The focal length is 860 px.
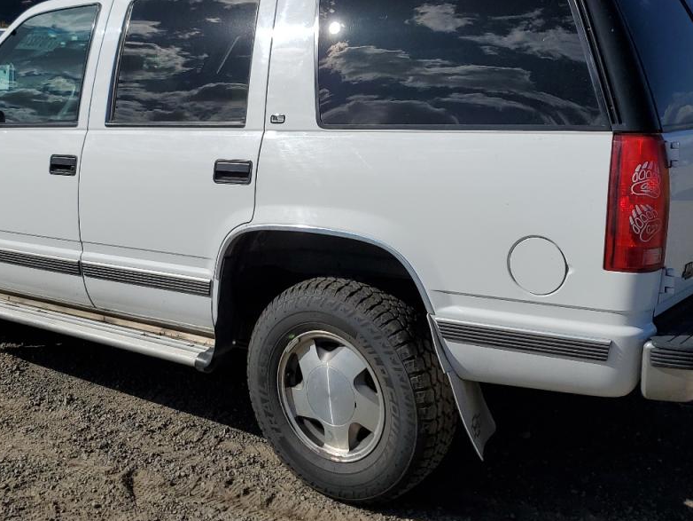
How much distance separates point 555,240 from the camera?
106 inches

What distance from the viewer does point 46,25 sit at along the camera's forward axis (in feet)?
13.7

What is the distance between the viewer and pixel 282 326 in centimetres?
323

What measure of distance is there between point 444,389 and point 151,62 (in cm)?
189

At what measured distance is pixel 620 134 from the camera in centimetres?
261

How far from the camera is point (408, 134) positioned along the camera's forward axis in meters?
2.95

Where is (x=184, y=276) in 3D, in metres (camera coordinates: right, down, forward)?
(-0.67, 0.07, 3.54)

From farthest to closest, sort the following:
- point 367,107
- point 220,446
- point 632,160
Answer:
point 220,446
point 367,107
point 632,160

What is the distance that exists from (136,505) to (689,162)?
7.53 ft

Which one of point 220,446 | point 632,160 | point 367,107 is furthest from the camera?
point 220,446

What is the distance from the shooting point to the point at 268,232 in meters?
3.36

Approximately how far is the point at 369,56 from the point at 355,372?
1.15 m

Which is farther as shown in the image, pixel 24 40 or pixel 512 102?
pixel 24 40

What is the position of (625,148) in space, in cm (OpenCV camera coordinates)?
(82, -33, 259)

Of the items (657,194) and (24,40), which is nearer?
(657,194)

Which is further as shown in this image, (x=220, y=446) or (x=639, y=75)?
(x=220, y=446)

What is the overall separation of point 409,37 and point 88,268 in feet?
6.02

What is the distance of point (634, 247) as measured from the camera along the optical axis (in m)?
2.60

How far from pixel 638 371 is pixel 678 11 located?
1.46m

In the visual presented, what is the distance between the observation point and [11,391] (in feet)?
14.2

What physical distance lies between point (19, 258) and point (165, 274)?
100 centimetres

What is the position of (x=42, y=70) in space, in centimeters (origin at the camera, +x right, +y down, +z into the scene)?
(-151, -94, 413)

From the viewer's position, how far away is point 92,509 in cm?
321
